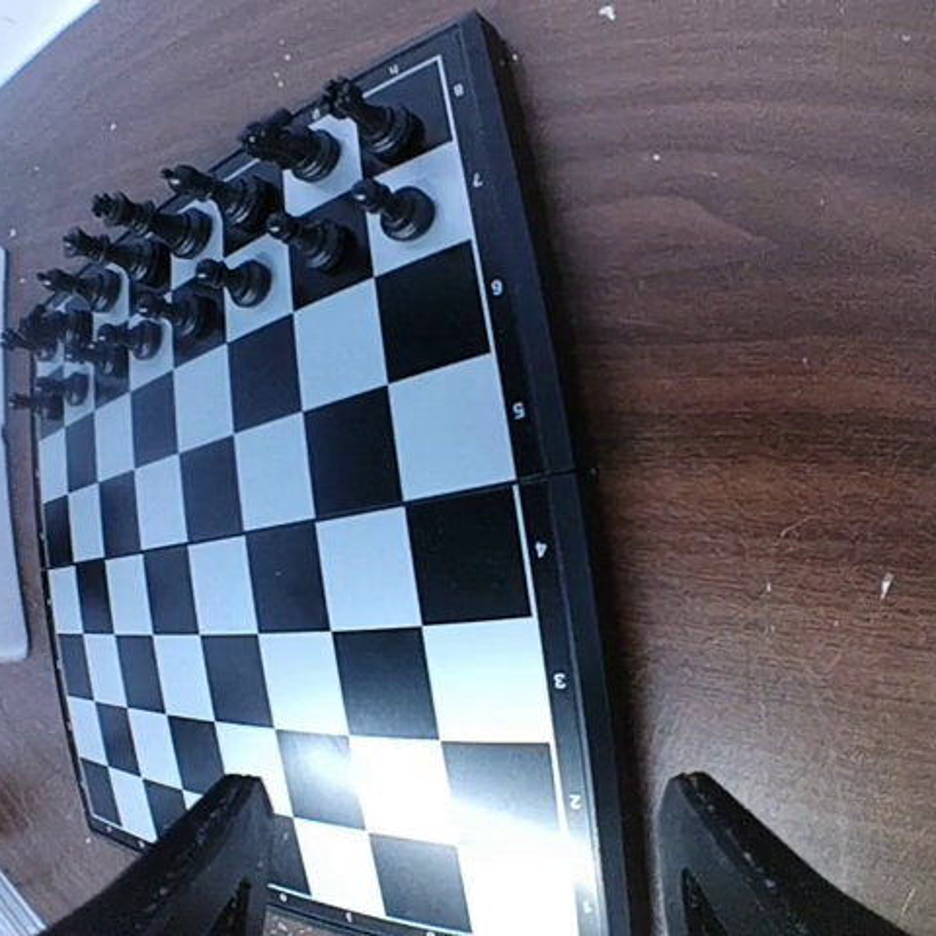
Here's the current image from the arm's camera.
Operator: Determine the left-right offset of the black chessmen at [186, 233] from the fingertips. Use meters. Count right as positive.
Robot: -0.101
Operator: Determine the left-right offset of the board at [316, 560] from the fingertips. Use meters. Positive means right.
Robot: -0.043
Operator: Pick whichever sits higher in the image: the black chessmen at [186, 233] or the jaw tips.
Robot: the black chessmen at [186, 233]
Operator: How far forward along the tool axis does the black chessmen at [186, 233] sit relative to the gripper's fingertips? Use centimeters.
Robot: 17.2
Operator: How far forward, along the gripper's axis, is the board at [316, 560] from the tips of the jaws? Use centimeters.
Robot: 10.2
